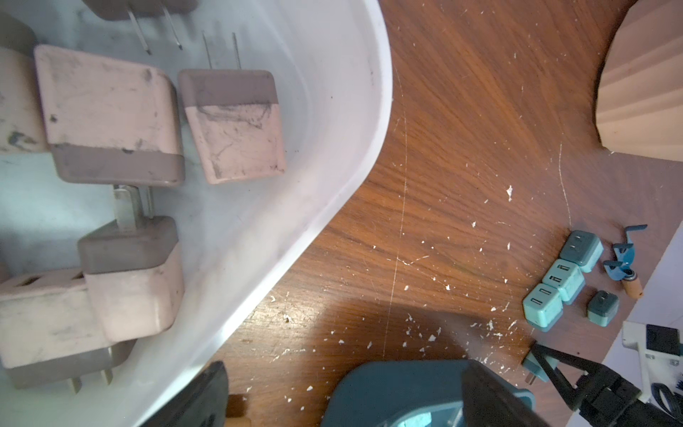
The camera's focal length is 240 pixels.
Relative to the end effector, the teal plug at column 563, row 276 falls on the right.
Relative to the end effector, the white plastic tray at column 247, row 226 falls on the left.
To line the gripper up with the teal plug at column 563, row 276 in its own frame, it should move 28.8 cm right and 10.8 cm down.
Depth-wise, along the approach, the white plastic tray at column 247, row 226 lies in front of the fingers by 6.6 cm.
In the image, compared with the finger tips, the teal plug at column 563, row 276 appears higher.
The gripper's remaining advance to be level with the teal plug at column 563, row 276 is 18.6 cm.
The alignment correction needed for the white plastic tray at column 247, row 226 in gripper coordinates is 5.7 cm left and 2.2 cm up.
